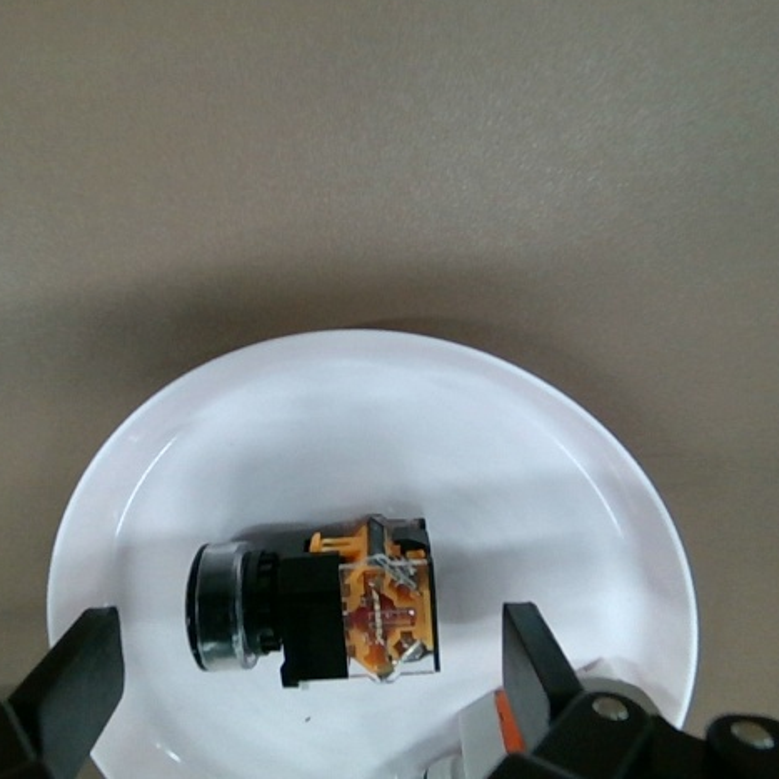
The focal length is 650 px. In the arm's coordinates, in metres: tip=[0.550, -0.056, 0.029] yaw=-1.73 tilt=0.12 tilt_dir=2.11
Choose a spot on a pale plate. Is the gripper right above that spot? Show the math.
Pale plate: at (367, 411)
Spot straight below the gripper: (315, 603)
Offset right in the image: about 0.013 m
Offset up in the image: about 0.047 m
Image right, in the arm's axes = (cos(yaw), sin(yaw)) = (cos(-1.73), sin(-1.73)) = (-0.159, -0.987)
Image up, in the arm's axes = (-sin(yaw), cos(yaw)) = (0.987, -0.159)
Move = offset right * image right + offset up * image up = 0.013 * (-0.159, -0.987) + 0.047 * (0.987, -0.159) = (0.044, -0.020) m
New position = tip + move = (0.550, -0.056) + (0.044, -0.020) = (0.594, -0.076) m
Distance to move = sqrt(0.044^2 + (-0.020)^2) = 0.048 m
Lined up (within 0.02 m)? 0.048 >= 0.02, so no
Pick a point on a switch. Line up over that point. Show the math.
Switch: at (317, 611)
Spot straight below the gripper: (315, 603)
Offset right in the image: about 0.000 m
Offset up in the image: about -0.002 m
Image right, in the arm's axes = (cos(yaw), sin(yaw)) = (cos(-1.73), sin(-1.73)) = (-0.159, -0.987)
Image up, in the arm's axes = (-sin(yaw), cos(yaw)) = (0.987, -0.159)
Move = offset right * image right + offset up * image up = 0.000 * (-0.159, -0.987) + (-0.002) * (0.987, -0.159) = (-0.002, 0.000) m
New position = tip + move = (0.550, -0.056) + (-0.002, 0.000) = (0.548, -0.056) m
Distance to move = sqrt((-0.002)^2 + 0.000^2) = 0.002 m
Lined up before moving (within 0.02 m)? 0.002 < 0.02, so yes
